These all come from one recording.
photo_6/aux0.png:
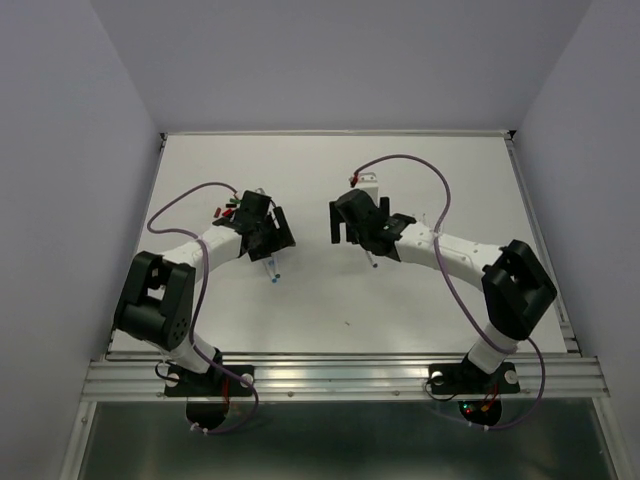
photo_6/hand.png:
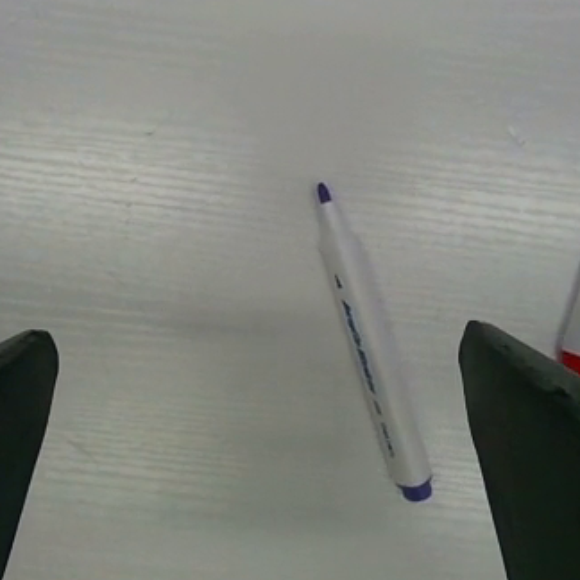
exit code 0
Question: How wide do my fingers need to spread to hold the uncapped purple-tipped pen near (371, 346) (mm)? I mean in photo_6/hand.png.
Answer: 16 mm

